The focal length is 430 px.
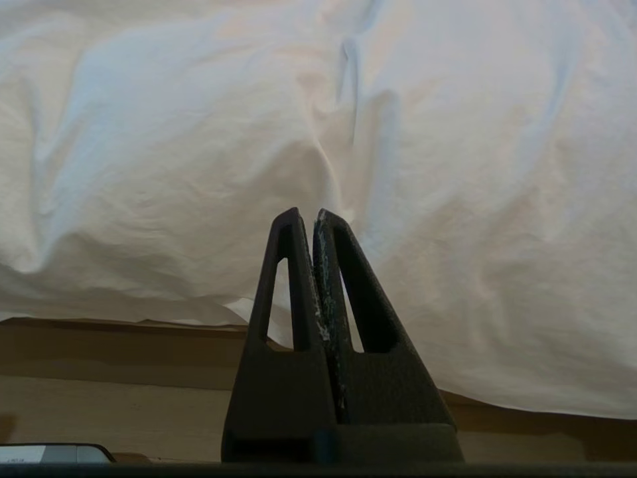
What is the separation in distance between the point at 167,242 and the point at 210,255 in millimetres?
37

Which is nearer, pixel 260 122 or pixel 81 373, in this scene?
pixel 260 122

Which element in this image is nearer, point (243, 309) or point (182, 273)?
point (182, 273)

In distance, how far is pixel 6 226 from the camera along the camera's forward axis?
0.33 metres

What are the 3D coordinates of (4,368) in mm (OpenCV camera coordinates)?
(-581, 240, 731)

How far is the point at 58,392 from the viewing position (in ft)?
2.43

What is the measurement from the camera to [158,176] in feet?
1.06

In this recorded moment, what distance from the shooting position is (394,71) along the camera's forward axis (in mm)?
350

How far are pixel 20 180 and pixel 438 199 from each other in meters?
0.34

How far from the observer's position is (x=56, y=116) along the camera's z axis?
1.129ft

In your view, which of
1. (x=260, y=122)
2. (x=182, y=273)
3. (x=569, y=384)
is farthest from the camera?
(x=569, y=384)

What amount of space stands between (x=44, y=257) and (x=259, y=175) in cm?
19.2

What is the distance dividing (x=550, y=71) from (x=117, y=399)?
0.80 meters

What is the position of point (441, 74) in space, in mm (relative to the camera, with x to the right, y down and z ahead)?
(98, -133, 353)

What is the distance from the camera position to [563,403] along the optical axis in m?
0.44

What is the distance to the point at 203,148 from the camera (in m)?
0.32

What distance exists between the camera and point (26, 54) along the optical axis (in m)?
0.35

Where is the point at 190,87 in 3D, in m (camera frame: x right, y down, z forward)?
(-0.104, -0.122, 0.335)

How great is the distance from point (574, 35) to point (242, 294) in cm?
37.4

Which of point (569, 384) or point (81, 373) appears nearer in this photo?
point (569, 384)

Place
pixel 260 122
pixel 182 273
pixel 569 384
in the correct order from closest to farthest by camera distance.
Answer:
pixel 260 122 < pixel 182 273 < pixel 569 384

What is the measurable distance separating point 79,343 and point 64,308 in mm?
293

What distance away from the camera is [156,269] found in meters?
0.36
